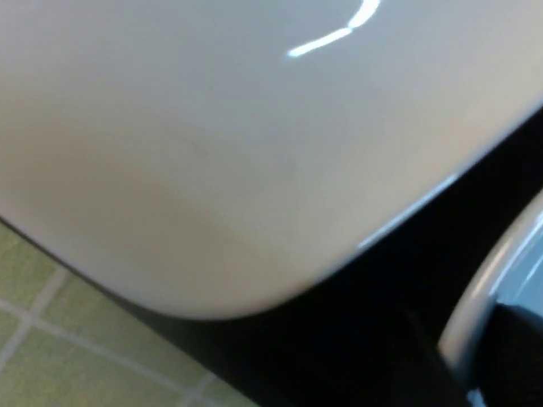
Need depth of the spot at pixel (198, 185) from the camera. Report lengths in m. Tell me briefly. The range from the camera to the spot at pixel (198, 185) is 0.106m.
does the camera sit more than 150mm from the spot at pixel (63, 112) No
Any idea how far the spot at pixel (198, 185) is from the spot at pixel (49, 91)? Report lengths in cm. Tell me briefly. The distance of the spot at pixel (198, 185) from the spot at pixel (49, 91) is about 3.4cm.
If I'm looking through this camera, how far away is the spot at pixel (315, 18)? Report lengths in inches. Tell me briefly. In camera coordinates, the spot at pixel (315, 18) has a depth of 4.1in.
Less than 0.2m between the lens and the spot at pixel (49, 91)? Yes
